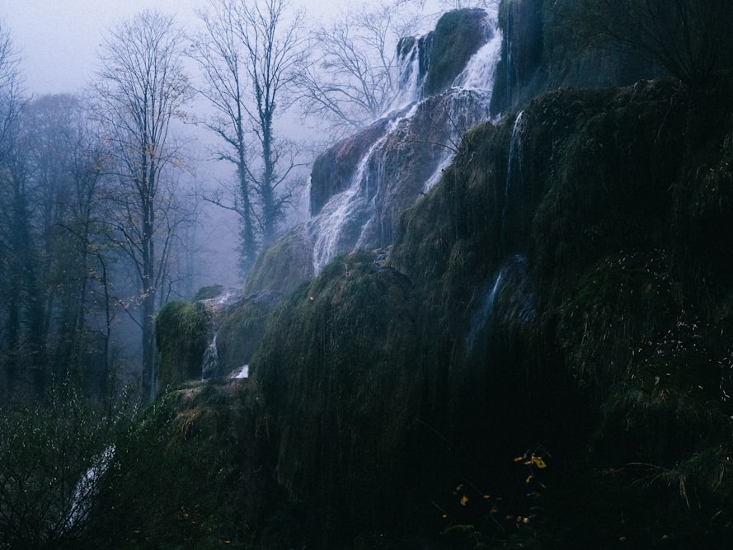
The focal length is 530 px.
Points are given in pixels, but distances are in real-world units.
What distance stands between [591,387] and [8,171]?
27.6 m

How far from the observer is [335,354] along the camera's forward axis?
666 centimetres

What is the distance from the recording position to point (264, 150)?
23.0 metres

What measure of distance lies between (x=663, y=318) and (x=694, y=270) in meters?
0.45

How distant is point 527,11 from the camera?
345 inches

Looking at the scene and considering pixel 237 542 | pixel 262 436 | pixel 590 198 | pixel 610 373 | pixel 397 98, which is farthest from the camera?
pixel 397 98

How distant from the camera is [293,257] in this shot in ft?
43.9

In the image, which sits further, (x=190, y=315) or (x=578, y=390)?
(x=190, y=315)

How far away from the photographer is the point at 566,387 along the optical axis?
16.1ft

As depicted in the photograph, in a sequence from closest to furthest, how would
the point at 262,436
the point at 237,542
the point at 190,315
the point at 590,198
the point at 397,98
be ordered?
1. the point at 590,198
2. the point at 237,542
3. the point at 262,436
4. the point at 190,315
5. the point at 397,98

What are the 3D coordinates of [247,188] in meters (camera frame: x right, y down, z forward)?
(-5.36, -3.91, 23.75)

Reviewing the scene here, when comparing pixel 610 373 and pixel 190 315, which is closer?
pixel 610 373

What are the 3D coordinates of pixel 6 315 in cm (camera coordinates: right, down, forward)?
(-1658, 186, 2421)

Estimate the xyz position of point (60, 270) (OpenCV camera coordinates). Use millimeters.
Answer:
(-12022, -196, 20679)

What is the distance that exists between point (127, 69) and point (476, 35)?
13.5 metres

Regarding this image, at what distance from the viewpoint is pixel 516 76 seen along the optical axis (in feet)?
29.8

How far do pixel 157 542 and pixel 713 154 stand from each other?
231 inches

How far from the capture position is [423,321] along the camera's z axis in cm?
647

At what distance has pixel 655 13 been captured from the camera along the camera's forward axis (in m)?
5.15

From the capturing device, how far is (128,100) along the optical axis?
20.2 m

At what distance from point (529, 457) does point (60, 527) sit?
4.19 metres

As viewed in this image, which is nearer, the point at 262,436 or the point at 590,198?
the point at 590,198

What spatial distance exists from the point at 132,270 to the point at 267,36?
17252 mm
